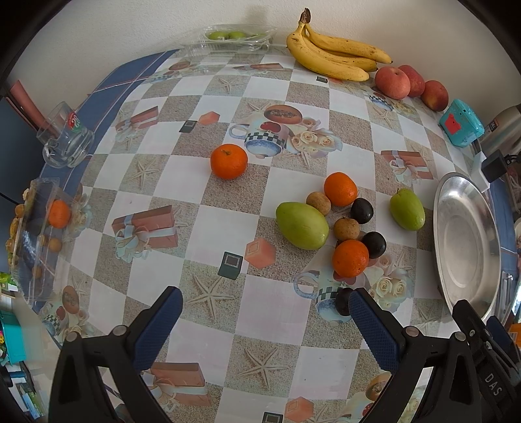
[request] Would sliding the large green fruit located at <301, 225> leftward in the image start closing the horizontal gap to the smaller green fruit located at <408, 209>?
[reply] no
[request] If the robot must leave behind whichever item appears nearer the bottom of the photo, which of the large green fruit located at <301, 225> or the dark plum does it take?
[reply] the large green fruit
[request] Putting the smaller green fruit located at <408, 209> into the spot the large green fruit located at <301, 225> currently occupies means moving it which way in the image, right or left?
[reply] left
